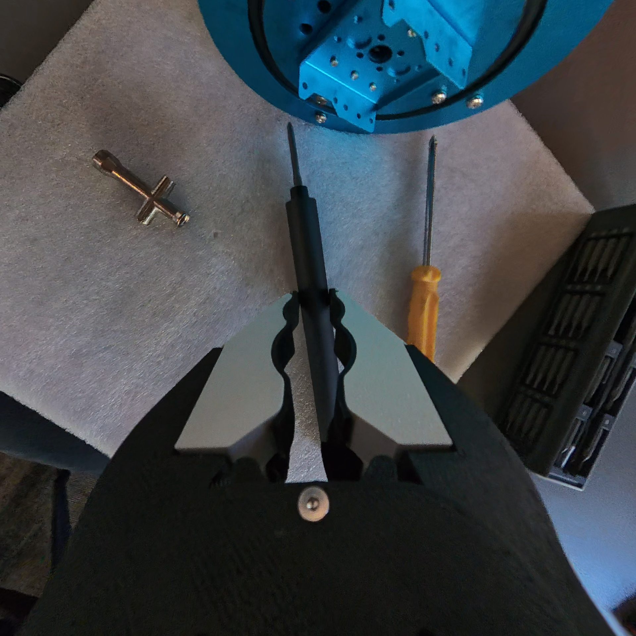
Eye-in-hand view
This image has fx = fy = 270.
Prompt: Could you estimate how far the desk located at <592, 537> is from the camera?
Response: Looks like 0.216 m.

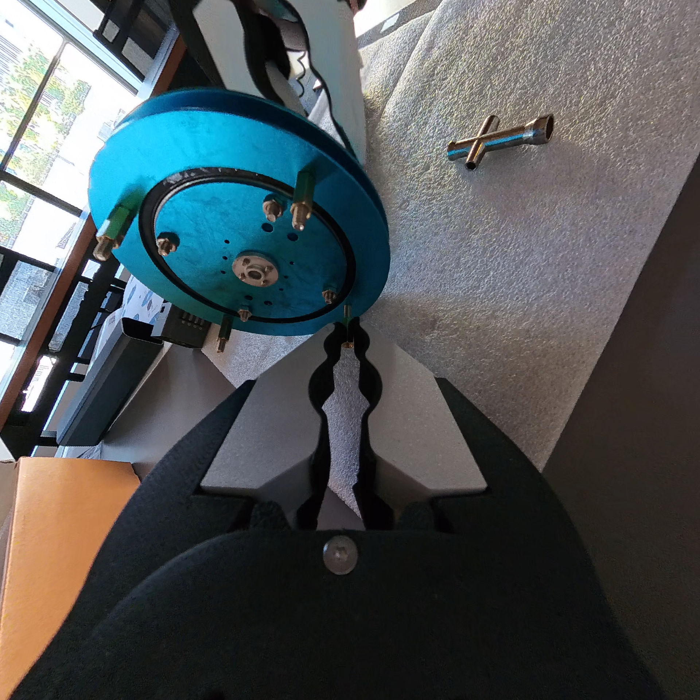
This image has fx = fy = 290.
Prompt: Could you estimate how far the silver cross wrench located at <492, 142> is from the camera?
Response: Looks like 0.137 m.

